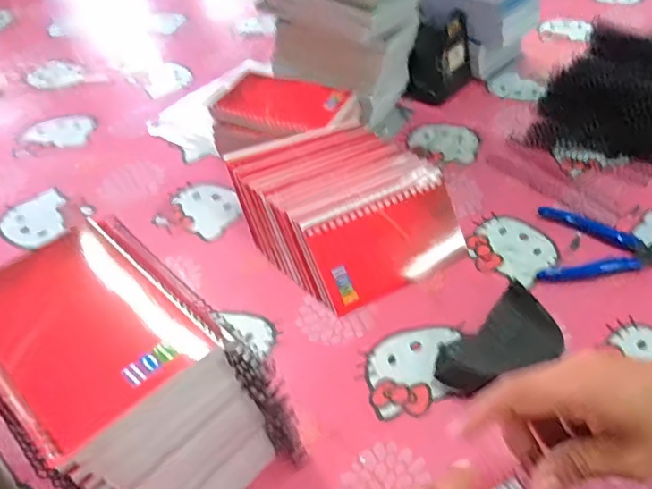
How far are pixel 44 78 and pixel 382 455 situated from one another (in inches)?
26.29

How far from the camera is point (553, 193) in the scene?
0.509 m

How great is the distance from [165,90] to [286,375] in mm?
454

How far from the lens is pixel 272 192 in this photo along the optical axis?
469 mm

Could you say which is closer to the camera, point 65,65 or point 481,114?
point 481,114

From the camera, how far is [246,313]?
464 mm

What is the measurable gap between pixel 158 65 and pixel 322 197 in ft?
1.401

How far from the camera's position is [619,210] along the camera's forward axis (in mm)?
487

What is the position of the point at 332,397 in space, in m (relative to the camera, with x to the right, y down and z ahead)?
(0.006, 0.113, 0.403)

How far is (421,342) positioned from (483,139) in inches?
10.70

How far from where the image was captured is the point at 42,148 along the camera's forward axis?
0.665m

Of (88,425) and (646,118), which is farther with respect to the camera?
(646,118)

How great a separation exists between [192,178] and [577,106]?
1.395 feet

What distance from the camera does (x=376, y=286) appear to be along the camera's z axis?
0.454m

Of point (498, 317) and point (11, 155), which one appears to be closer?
point (498, 317)

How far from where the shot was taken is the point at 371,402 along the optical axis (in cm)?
39.5

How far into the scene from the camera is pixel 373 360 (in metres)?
0.418

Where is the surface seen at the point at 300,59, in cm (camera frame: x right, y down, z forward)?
(-2.5, -19.8, 58.9)

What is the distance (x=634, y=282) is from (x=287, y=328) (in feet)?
0.968

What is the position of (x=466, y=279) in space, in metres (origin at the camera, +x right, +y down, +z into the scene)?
(0.122, 0.031, 0.454)

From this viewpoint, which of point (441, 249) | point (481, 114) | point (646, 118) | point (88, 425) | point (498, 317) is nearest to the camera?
point (88, 425)

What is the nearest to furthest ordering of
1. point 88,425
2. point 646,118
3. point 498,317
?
point 88,425, point 498,317, point 646,118

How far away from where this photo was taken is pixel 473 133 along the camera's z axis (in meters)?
0.591
